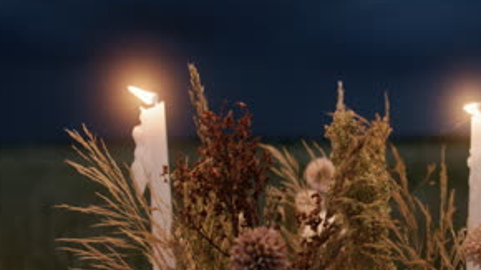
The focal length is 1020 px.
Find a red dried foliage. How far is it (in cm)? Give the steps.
Pixel: (223, 171)
Edges: (211, 239), (238, 103)
Apparent size = √((238 - 211)² + (239 - 103)²) = 139 px
True size ≈ 13.0 cm
Distance = focal length · true size / apparent size = 1020 · 13.0 / 139 = 95.4 cm
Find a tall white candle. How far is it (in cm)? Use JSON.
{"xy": [156, 186], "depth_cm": 104.7}
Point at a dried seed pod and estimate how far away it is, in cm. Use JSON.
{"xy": [259, 260], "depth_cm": 89.3}
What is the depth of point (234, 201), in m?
0.965
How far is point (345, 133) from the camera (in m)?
1.024
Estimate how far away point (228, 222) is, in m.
1.005
